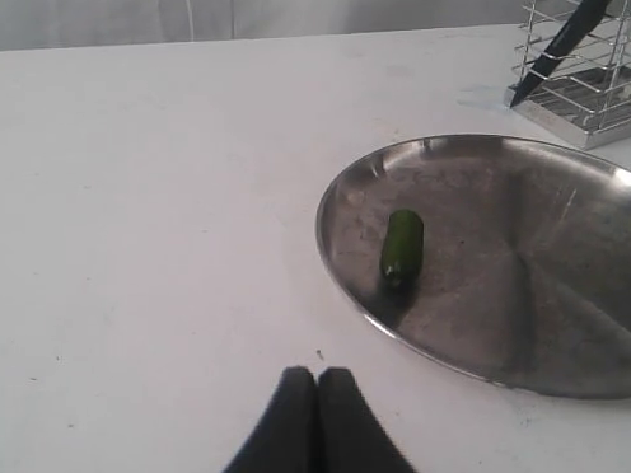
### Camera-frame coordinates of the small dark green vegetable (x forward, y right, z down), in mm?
[365, 55, -1]

